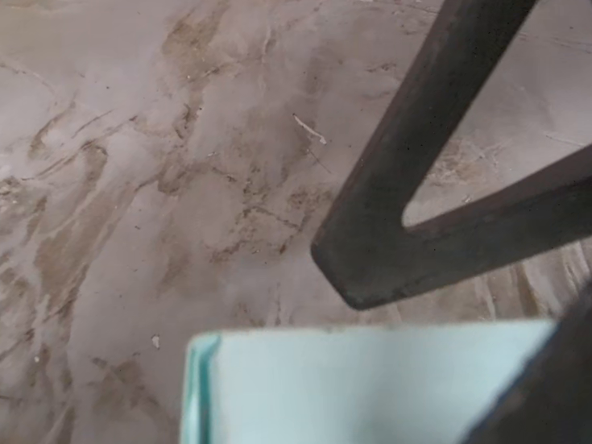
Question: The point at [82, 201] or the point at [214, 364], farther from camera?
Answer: The point at [82, 201]

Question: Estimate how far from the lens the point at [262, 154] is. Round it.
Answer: Roughly 0.22 metres

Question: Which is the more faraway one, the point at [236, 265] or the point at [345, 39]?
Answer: The point at [345, 39]

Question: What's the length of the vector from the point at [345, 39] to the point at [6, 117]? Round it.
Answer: Roughly 0.16 metres

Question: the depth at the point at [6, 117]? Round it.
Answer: Roughly 0.20 metres

